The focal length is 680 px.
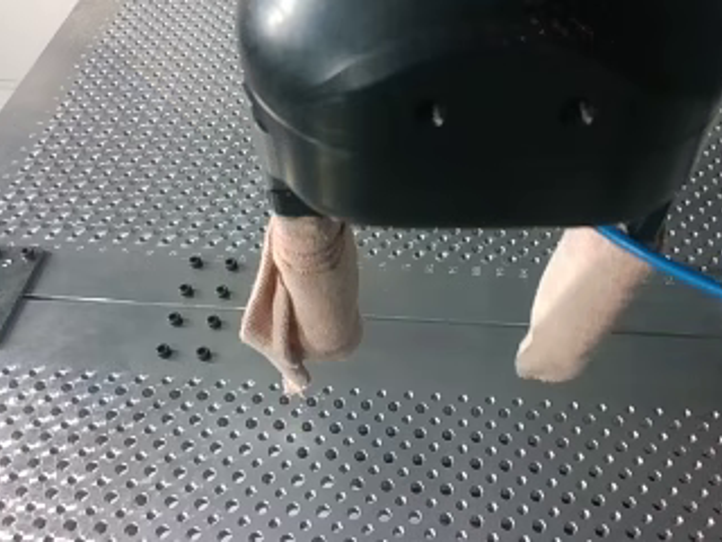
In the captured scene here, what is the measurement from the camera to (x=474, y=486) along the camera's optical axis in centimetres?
45.1

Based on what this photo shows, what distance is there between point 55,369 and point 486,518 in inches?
13.18

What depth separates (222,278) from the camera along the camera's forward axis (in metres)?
0.58

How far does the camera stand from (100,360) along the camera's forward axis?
21.08 inches

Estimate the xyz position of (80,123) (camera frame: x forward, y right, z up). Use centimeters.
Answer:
(72.6, -28.3, 14.9)

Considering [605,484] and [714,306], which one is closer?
[605,484]

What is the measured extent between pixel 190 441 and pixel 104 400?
7.5cm

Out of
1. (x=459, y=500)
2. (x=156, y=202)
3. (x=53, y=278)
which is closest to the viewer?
(x=459, y=500)

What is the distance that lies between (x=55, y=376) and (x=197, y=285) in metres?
0.12

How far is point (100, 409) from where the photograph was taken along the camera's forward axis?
0.51 m

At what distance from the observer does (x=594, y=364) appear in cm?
50.8

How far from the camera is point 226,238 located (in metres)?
0.61

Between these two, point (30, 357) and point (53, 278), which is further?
point (53, 278)

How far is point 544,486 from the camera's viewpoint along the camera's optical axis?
44.8 centimetres

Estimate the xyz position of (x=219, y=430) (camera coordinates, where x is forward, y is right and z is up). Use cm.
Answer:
(49.0, -9.9, -11.3)

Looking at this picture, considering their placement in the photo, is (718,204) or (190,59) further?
(190,59)

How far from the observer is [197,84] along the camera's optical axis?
0.76m

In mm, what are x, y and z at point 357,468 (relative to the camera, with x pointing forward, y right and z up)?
(465, -2, -135)

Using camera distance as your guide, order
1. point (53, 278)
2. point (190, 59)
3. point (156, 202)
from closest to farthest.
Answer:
point (53, 278) < point (156, 202) < point (190, 59)

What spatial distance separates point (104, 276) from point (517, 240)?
35.1cm

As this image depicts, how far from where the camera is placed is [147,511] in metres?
0.46

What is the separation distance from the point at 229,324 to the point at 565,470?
0.28m

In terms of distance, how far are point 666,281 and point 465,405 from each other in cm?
21.0
